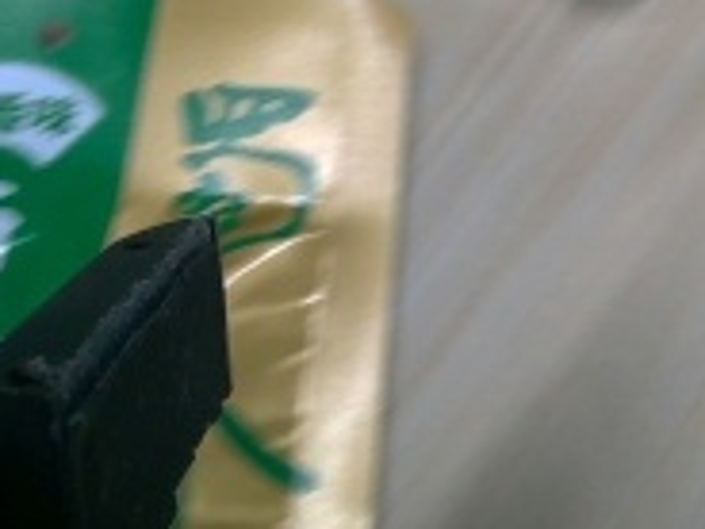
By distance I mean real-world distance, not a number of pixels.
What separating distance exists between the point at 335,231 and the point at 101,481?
0.370 ft

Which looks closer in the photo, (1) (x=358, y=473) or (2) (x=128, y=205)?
(1) (x=358, y=473)

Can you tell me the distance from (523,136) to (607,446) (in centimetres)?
7.1

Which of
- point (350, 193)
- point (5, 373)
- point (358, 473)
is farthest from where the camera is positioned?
point (350, 193)

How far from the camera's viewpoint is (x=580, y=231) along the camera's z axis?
0.174 m

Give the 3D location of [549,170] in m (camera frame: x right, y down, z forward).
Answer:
(0.044, -0.021, 0.181)

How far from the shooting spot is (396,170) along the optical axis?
18.5 cm

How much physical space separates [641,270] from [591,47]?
0.192 feet

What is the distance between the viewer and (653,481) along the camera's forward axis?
15.3cm

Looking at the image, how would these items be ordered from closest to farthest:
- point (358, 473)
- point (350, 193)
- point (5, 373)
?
point (5, 373), point (358, 473), point (350, 193)

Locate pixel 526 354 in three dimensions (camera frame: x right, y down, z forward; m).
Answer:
(0.035, 0.018, 0.166)

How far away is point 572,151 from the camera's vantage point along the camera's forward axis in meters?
0.182

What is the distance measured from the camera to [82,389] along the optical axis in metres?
0.067

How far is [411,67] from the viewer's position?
197 mm

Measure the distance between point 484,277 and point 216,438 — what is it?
0.200ft

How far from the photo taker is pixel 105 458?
6.9 centimetres

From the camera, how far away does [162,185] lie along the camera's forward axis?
0.605 feet

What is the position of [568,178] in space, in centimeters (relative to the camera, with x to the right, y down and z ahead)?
(4.8, -1.9, 18.0)

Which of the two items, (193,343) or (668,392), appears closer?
(193,343)

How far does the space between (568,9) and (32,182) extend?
0.129m

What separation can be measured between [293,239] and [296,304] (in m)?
0.014

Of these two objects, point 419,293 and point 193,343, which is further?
point 419,293

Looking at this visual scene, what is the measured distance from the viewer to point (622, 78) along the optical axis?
7.39 inches
